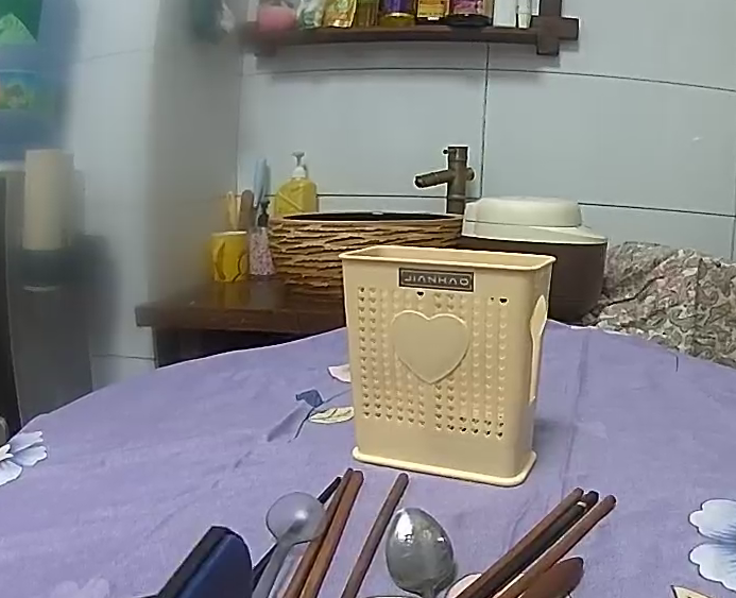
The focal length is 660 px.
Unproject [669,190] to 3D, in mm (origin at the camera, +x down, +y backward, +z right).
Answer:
(-255, -1348, 670)

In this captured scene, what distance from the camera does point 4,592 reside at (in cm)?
30.4

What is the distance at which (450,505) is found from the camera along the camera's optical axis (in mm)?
413

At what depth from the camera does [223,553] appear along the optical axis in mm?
102

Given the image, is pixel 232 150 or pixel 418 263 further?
pixel 232 150

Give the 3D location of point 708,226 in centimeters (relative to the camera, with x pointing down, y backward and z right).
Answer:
(-17.6, -133.9, 76.8)

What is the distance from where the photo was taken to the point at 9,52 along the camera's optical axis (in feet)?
3.243

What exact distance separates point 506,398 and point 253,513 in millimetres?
185

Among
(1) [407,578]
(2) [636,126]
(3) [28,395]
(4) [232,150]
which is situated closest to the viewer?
(1) [407,578]

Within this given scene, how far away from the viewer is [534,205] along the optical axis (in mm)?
960

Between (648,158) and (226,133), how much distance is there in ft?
3.186

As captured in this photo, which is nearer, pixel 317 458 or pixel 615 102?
pixel 317 458

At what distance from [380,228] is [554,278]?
298 mm

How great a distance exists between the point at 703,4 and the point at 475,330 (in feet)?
4.226

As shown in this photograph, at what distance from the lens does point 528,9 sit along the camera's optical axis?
1.317 metres

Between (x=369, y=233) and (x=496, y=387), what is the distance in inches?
26.69

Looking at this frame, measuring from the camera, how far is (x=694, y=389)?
599 mm

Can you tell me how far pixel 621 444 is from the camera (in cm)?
48.6

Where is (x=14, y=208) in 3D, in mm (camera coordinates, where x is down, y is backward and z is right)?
(-158, -995, -615)

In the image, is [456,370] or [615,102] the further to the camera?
[615,102]

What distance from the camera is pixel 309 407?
1.916ft

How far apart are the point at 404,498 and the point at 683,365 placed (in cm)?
42.2

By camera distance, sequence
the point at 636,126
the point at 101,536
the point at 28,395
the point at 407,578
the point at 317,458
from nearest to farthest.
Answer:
1. the point at 407,578
2. the point at 101,536
3. the point at 317,458
4. the point at 28,395
5. the point at 636,126
